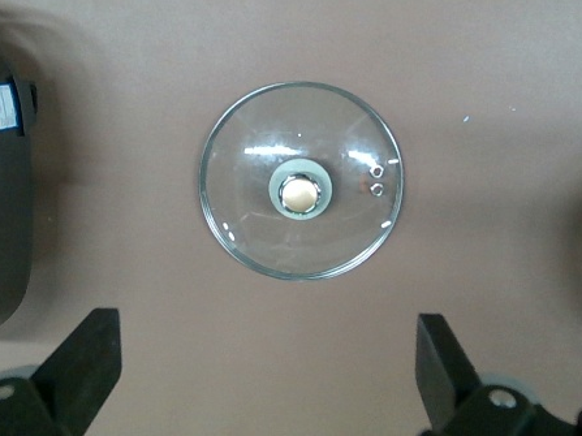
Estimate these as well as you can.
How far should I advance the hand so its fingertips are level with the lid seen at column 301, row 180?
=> 384 millimetres
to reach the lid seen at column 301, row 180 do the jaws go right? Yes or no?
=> yes
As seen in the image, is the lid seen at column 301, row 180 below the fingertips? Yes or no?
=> no
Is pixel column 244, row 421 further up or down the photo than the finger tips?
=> down
